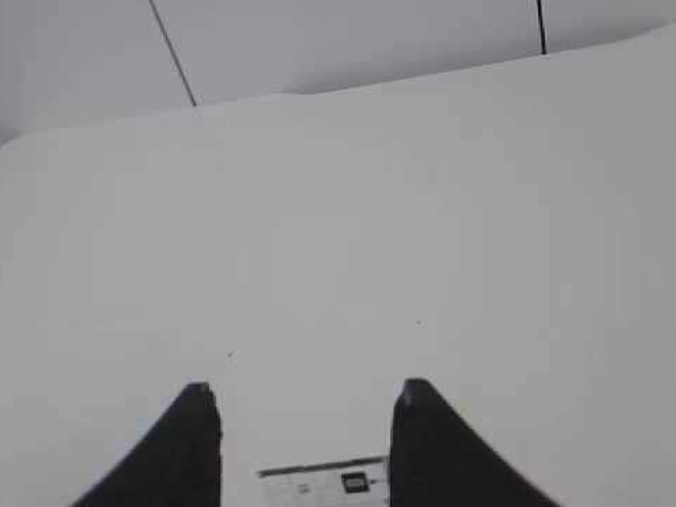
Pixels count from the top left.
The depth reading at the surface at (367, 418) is 352 millimetres.
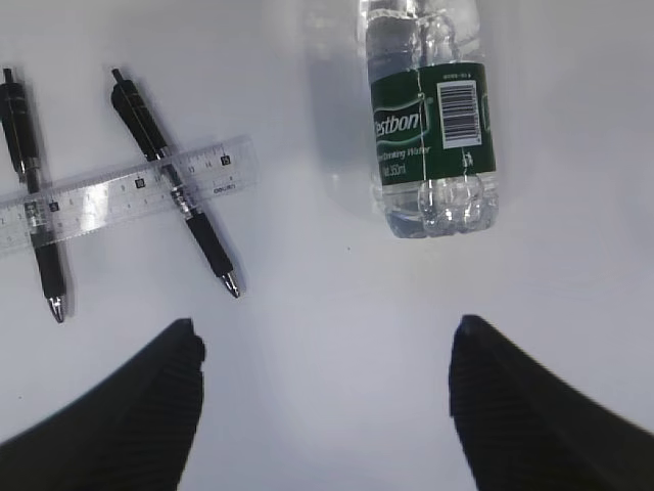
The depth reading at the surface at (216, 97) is 294 millimetres.
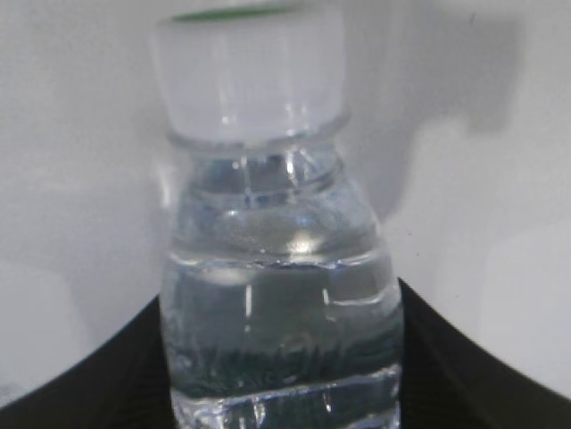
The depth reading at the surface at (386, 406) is 91 millimetres.
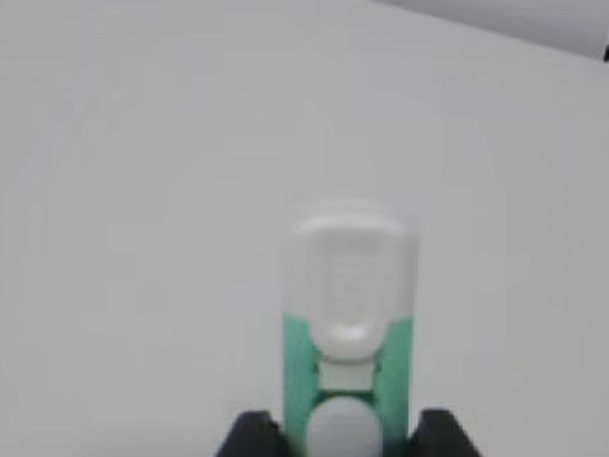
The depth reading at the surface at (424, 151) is 603 millimetres.
